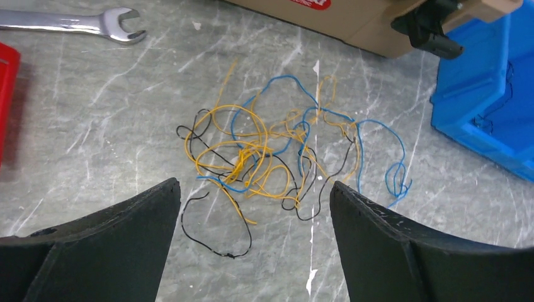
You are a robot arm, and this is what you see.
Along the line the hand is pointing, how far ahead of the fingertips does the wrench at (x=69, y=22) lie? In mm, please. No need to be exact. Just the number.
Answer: 211
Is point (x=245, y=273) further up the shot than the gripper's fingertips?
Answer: no
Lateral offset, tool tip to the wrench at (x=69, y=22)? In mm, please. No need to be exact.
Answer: left: 210
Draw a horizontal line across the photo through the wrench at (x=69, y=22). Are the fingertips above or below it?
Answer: below
